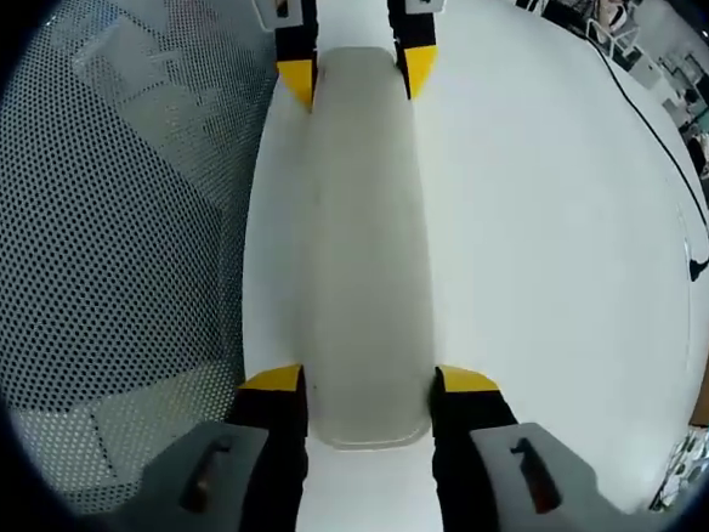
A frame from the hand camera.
The distance between the lens and the case seen at column 369, row 238 is 10.5cm.
In this image, the depth of pixel column 249, row 63 is roughly 15.1cm.
In this image, the depth of pixel column 373, row 269 is roughly 10.2cm.
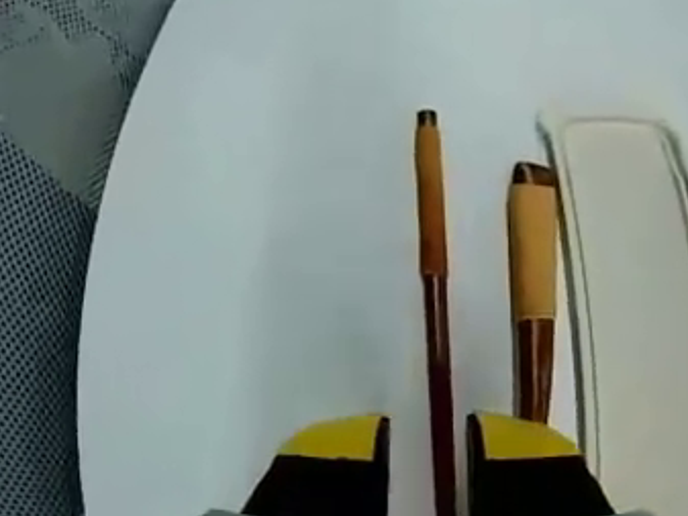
The distance between the lens and the long brown chopstick seen at column 433, row 258 is 13.7cm.
In this image, the depth of the wooden-handled utensil seen at column 529, row 247 is roughly 12.8cm.
In this image, the depth of the cream cutlery case seen at column 633, row 300 is roughly 11.8cm.
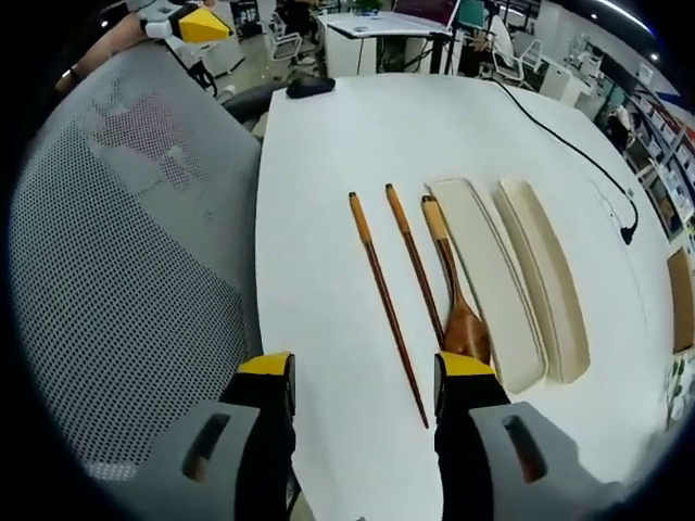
The distance between the lens and the white table seen at column 326, row 152 is 27.7cm.
In this image, the depth of the wooden spoon seen at column 451, row 277 is roughly 19.1cm.
In this image, the depth of the black mouse seen at column 310, row 85 is roughly 35.4cm.
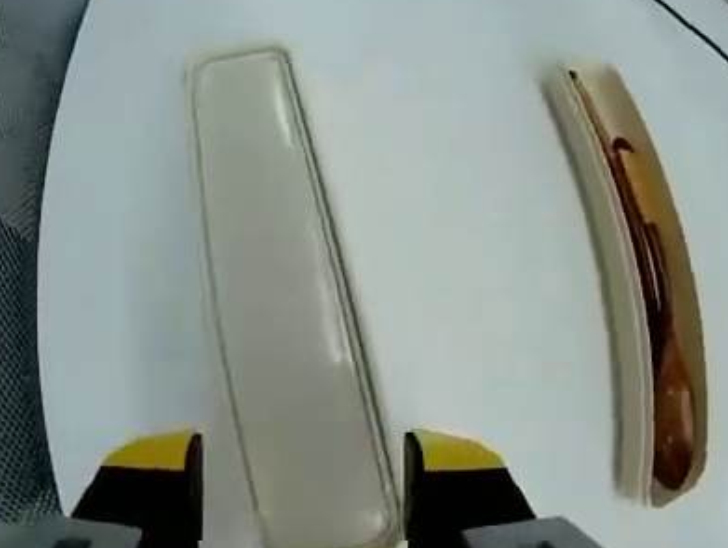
The distance between the lens and the long cream lid seen at column 289, row 301 is 14.9cm.
In this image, the depth of the white table seen at column 460, row 142 is roughly 17.9cm.
In this image, the depth of pixel column 86, row 12 is roughly 19.2cm.
